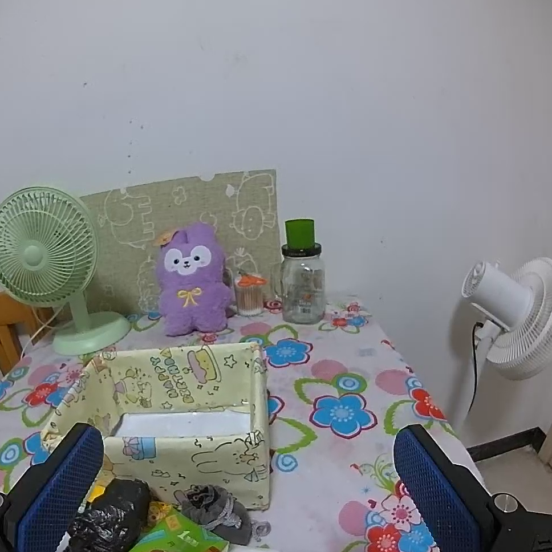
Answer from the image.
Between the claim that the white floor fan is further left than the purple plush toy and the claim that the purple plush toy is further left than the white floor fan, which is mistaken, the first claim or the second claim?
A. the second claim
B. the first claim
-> B.
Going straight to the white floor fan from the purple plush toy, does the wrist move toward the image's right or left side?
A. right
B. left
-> A.
